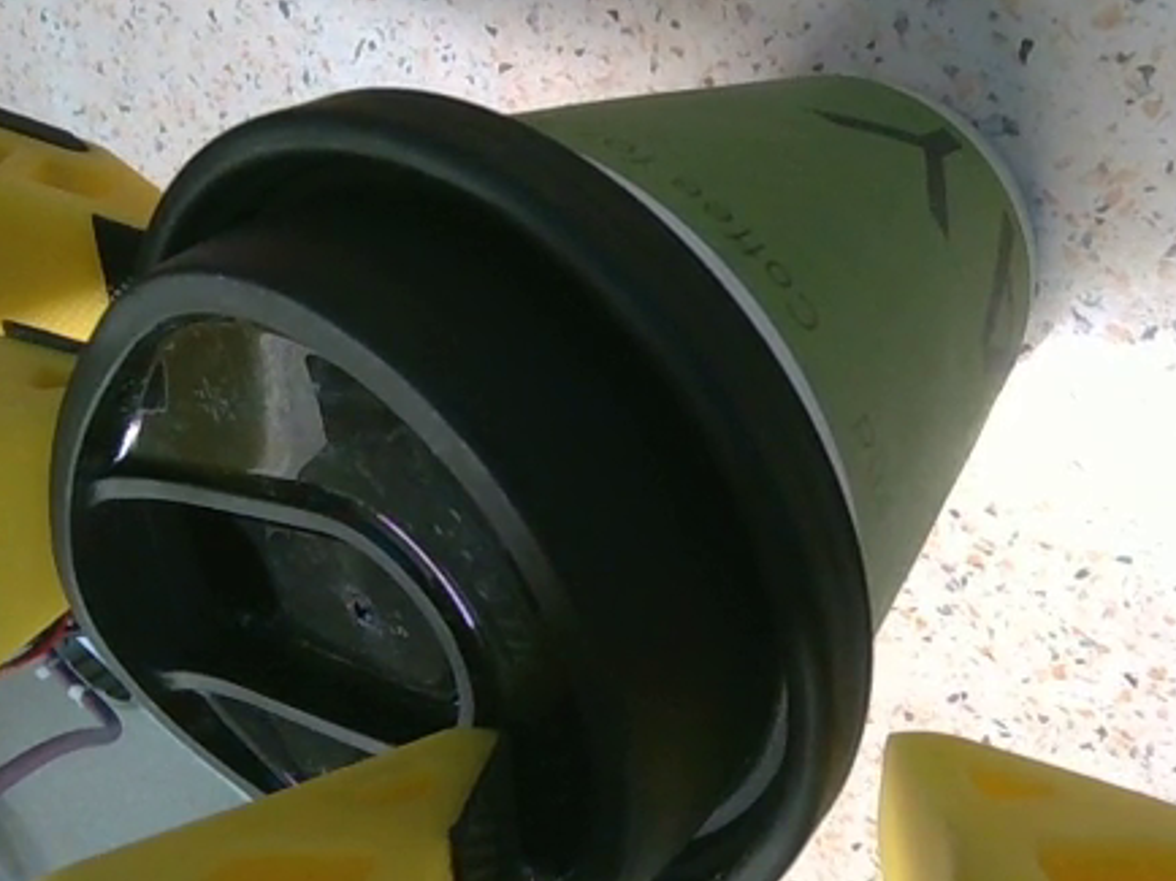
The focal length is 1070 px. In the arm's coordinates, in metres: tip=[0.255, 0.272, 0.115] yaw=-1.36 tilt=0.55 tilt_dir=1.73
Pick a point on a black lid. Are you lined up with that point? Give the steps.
Black lid: pixel (494, 543)
Spot straight below the gripper: (699, 781)
Offset right in the picture ≈ -0.012 m
Offset up in the picture ≈ 0.027 m
Picture right, in the arm's axes = (cos(yaw), sin(yaw)) = (cos(-1.36), sin(-1.36)) = (0.209, -0.978)
Picture up, in the arm's axes = (-sin(yaw), cos(yaw)) = (0.978, 0.209)
Move = offset right × picture right + offset up × picture up = -0.012 × (0.209, -0.978) + 0.027 × (0.978, 0.209) = (0.024, 0.017) m
Target = tip + move = (0.255, 0.272) + (0.024, 0.017) = (0.279, 0.289) m
Distance to move = √(0.024² + 0.017²) = 0.029 m
Lined up (within 0.02 m)? 0.029 ≥ 0.02, so no
